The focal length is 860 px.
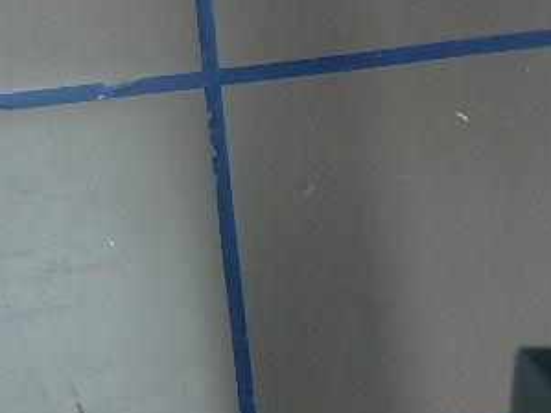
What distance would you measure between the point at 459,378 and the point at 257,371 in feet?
0.41

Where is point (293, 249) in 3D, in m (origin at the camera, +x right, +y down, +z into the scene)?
(0.011, 0.026, 0.530)

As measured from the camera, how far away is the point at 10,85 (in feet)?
1.62

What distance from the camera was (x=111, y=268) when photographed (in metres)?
0.52

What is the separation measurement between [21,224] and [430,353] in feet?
0.86

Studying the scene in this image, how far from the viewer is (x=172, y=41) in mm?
500

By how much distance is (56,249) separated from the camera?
512mm

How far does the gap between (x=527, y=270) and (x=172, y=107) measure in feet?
0.79

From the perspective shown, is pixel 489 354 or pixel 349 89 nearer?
pixel 349 89

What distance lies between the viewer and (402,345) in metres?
0.55

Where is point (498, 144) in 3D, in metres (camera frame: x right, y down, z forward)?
(0.134, -0.038, 0.535)

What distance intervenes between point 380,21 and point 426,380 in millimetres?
223

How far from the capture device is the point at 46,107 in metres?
0.50

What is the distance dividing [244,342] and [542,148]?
216 mm

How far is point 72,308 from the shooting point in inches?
20.44

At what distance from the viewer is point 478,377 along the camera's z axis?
55.8 cm

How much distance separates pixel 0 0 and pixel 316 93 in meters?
0.19

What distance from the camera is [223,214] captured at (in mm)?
521

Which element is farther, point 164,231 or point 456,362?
point 456,362

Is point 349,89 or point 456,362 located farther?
point 456,362

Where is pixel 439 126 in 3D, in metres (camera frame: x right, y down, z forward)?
(0.098, -0.049, 0.528)
